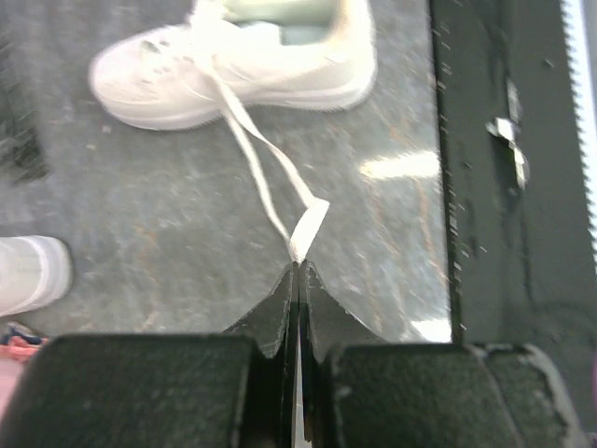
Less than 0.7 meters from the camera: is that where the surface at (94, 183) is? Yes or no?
Yes.
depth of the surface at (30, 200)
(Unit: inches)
16 inches.
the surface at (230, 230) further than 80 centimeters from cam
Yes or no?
No.
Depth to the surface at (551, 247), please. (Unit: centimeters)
32 centimeters.
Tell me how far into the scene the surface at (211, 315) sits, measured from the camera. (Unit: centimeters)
37 centimeters.
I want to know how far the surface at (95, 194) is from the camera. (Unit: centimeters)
40 centimeters.
